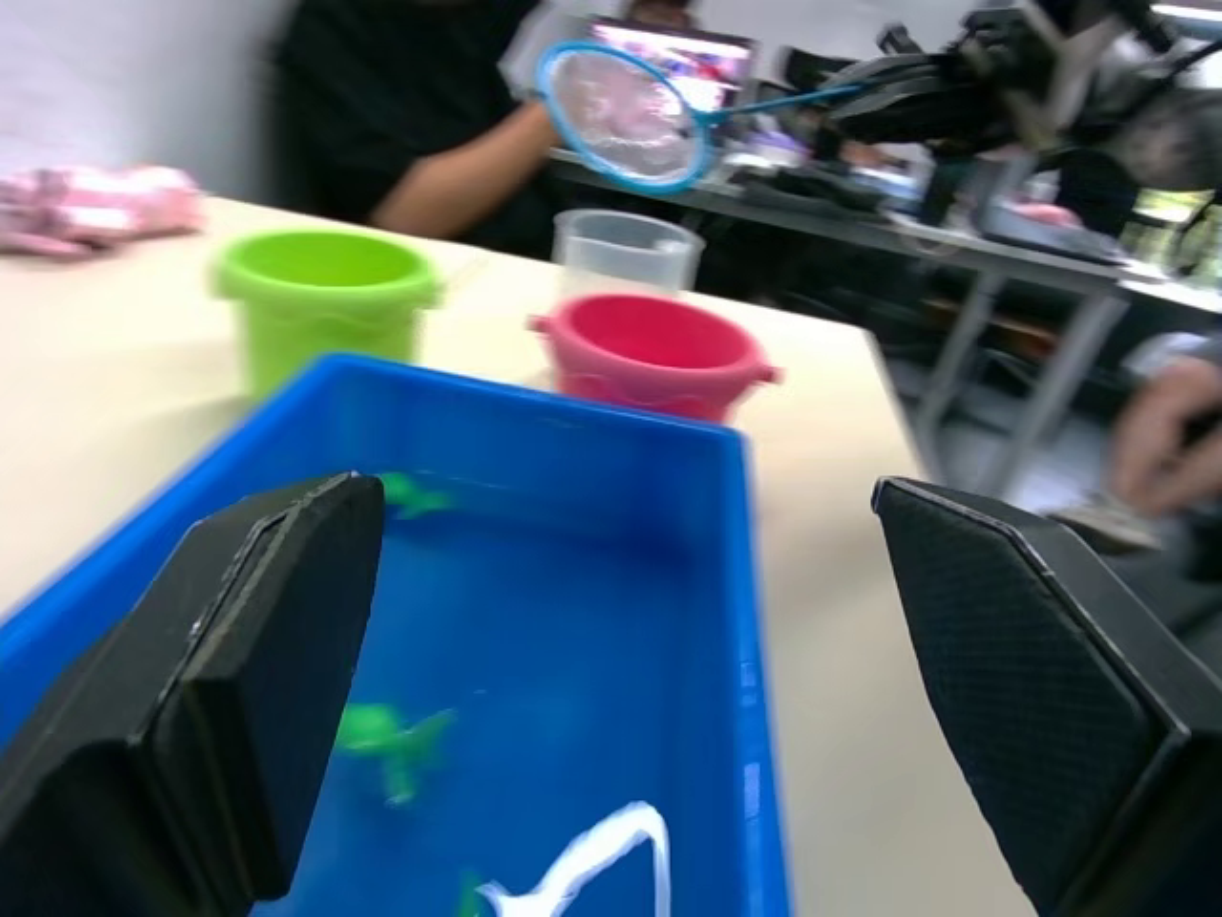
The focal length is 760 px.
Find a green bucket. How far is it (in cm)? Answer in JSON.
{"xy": [316, 291], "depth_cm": 37.4}
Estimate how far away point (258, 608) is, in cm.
6.3
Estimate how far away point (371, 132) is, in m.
0.876
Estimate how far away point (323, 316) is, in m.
0.379
